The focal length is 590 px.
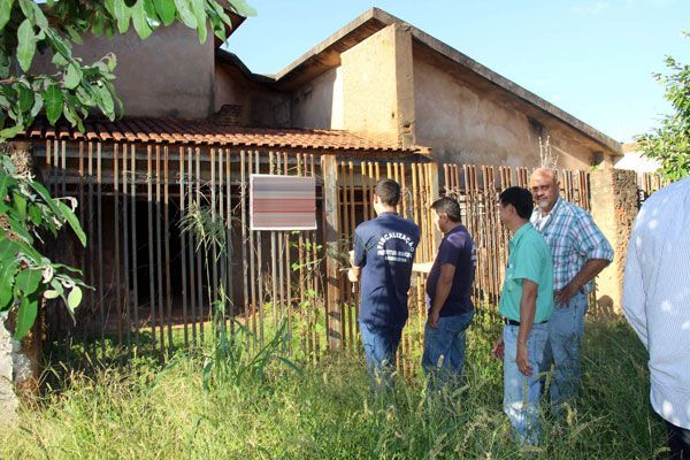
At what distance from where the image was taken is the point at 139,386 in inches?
158

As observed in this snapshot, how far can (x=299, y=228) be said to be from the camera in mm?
5250

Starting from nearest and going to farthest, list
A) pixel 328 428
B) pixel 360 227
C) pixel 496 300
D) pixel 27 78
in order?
pixel 27 78, pixel 328 428, pixel 360 227, pixel 496 300

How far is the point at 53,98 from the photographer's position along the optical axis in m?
1.93

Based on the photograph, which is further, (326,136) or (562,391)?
(326,136)

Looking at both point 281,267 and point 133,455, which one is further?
point 281,267

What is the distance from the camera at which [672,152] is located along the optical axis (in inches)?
388

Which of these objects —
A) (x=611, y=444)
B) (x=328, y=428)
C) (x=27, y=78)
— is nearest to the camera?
(x=27, y=78)

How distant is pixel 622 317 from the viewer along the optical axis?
23.7ft

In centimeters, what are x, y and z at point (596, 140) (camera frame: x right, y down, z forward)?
(583, -207, 1374)

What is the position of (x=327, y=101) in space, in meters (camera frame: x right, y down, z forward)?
(-0.39, -2.78, 12.86)

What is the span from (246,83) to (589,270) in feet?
37.8

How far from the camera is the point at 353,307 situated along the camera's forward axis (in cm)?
561

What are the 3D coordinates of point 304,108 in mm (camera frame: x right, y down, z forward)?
(-959, -2850, 13914)

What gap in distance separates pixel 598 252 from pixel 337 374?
2.04 meters

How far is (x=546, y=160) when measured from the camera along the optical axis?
512 inches

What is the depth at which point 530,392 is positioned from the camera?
3.46 m

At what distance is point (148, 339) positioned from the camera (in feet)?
19.7

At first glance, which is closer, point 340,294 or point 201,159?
point 340,294

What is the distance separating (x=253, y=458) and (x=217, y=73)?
11828 millimetres

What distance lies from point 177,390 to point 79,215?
1.92m

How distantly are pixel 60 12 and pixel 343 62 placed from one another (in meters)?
9.87

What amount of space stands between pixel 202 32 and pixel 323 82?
37.8 ft
